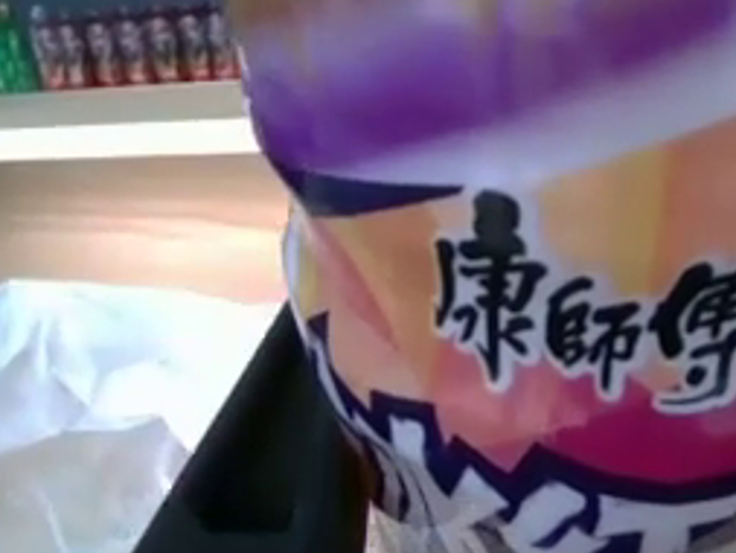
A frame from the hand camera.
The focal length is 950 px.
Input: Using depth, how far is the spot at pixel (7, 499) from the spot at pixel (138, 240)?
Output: 24.5cm
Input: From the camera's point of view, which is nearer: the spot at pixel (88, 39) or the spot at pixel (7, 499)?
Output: The spot at pixel (7, 499) is the nearer one.
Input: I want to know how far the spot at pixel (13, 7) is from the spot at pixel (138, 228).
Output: 161.3cm or so.
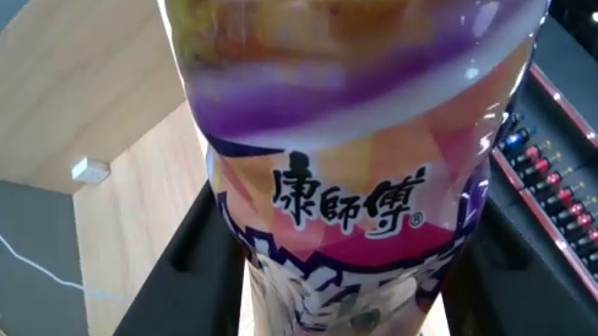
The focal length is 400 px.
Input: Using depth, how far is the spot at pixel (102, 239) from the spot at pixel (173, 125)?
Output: 43.4cm
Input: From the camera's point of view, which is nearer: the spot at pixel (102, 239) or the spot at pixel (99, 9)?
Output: The spot at pixel (99, 9) is the nearer one.
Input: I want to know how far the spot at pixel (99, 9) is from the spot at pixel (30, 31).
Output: 16.7cm or so.
